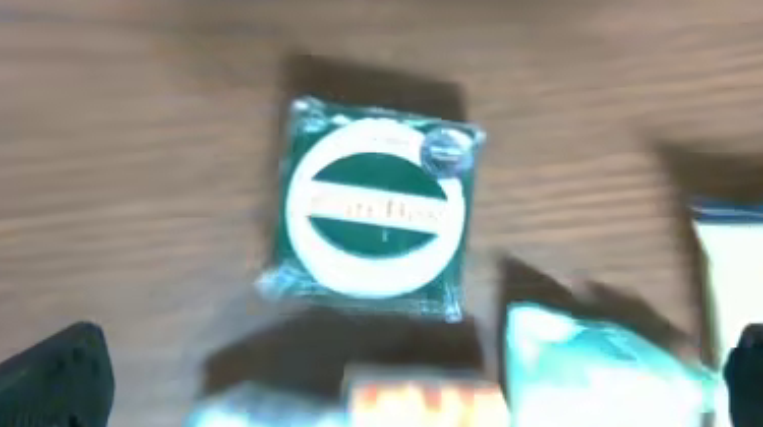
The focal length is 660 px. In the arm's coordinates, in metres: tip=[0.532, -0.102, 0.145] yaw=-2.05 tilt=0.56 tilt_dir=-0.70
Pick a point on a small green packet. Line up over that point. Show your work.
Small green packet: pixel (375, 198)
Where the gripper would land: (360, 267)
Error right in the image ≈ 0.004 m
Error up in the image ≈ 0.022 m
Image right, in the arm's axes = (cos(yaw), sin(yaw)) = (cos(-2.05), sin(-2.05)) = (-0.461, -0.887)
Image up, in the arm's axes = (-sin(yaw), cos(yaw)) = (0.887, -0.461)
Move = error right × image right + error up × image up = 0.004 × (-0.461, -0.887) + 0.022 × (0.887, -0.461) = (0.018, -0.014) m
Target = tip + move = (0.532, -0.102) + (0.018, -0.014) = (0.550, -0.116) m
Length of the move = √(0.018² + (-0.014)²) = 0.023 m
Lined up before moving (within 0.02 m)? 0.023 ≥ 0.02, so no
